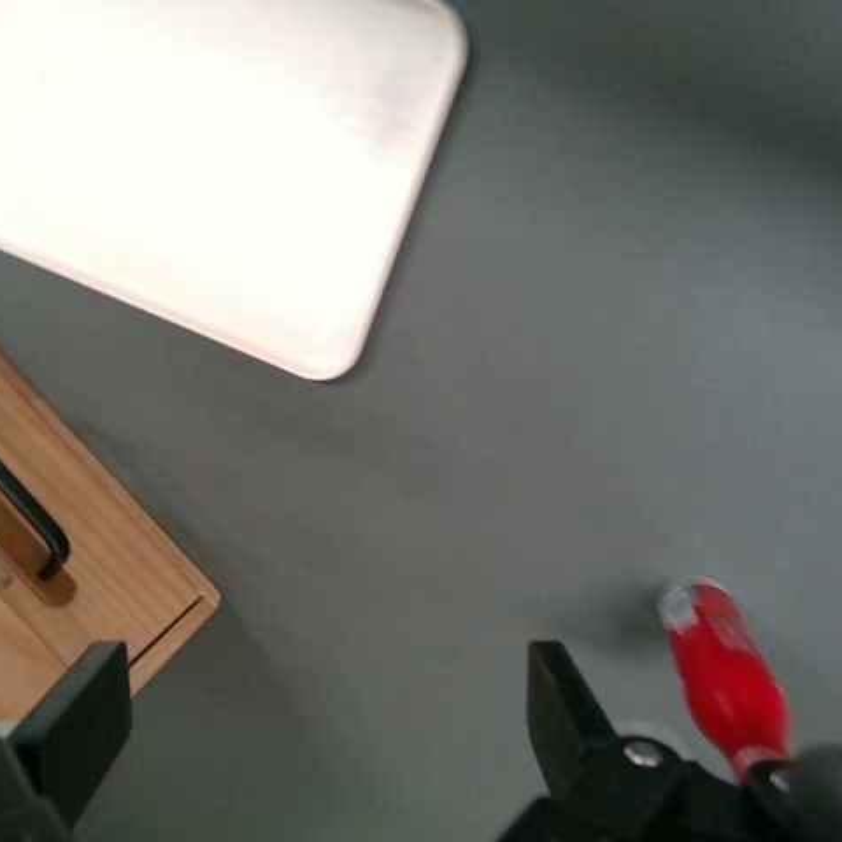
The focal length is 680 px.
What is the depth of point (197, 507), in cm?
58.0
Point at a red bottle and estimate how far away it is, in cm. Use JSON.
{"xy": [734, 697], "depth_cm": 37.2}
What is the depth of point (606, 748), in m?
0.099
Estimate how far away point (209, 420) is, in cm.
55.8
